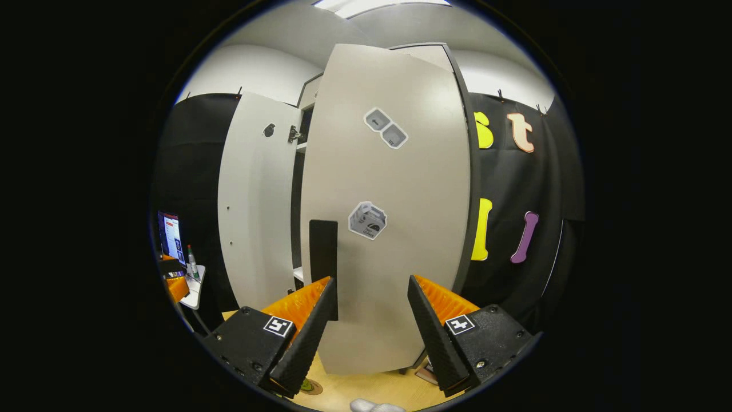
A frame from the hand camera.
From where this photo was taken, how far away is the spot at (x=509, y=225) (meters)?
0.531 meters

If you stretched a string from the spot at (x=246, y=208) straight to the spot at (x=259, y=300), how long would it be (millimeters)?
328 millimeters

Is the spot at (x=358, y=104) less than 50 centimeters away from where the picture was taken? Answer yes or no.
yes

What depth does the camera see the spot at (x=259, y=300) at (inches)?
15.8 inches

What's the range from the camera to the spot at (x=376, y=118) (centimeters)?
25.3 centimeters

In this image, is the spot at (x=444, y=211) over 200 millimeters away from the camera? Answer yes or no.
yes

